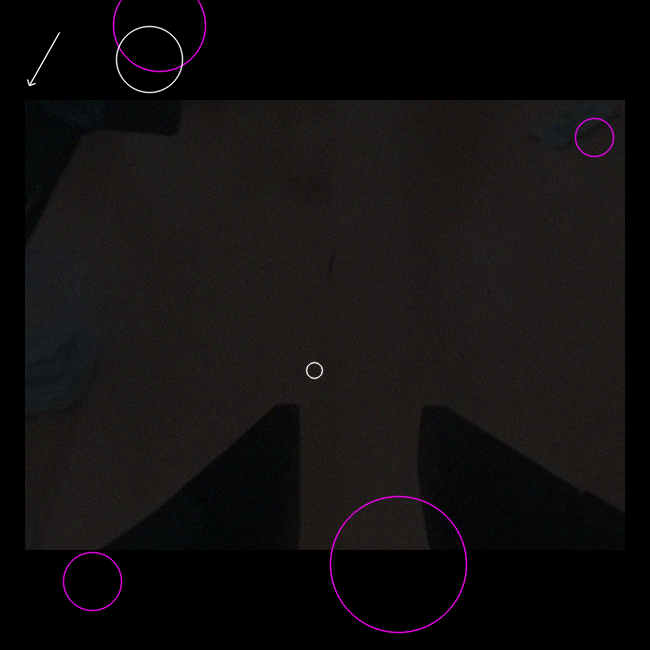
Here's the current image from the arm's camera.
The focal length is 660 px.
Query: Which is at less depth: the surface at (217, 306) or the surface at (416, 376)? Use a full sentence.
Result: Of the surface at (217, 306) and the surface at (416, 376), the camera is closer to the surface at (416, 376).
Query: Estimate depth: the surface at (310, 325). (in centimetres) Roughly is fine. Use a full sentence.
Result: Along the camera's viewing axis, the surface at (310, 325) is 37 centimetres out.
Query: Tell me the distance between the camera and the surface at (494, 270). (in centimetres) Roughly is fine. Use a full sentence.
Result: By my estimate, the surface at (494, 270) is 38 centimetres from the camera.
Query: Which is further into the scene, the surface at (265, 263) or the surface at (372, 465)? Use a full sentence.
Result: Between the surface at (265, 263) and the surface at (372, 465), the greater distance from the camera belongs to the surface at (265, 263).
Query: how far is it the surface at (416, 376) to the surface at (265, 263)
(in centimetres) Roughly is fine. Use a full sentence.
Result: Taking depth into account, the surface at (416, 376) and the surface at (265, 263) are 14 centimetres apart.
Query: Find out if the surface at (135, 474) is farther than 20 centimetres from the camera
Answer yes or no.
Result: Yes
